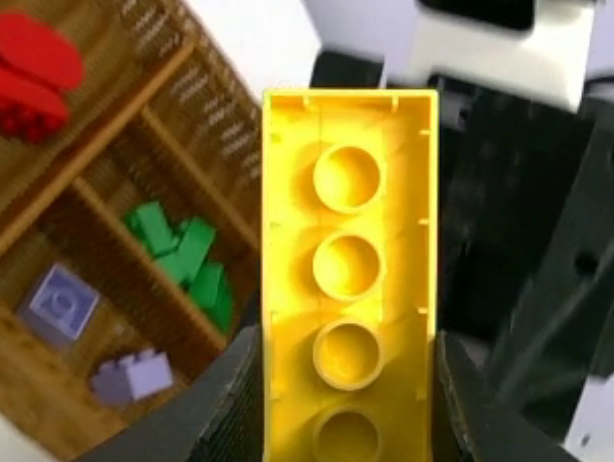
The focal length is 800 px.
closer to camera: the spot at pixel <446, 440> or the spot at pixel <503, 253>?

The spot at pixel <446, 440> is closest.

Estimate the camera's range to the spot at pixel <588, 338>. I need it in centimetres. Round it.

It's about 22 centimeters away.

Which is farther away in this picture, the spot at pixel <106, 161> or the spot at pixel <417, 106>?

Probably the spot at pixel <106, 161>.

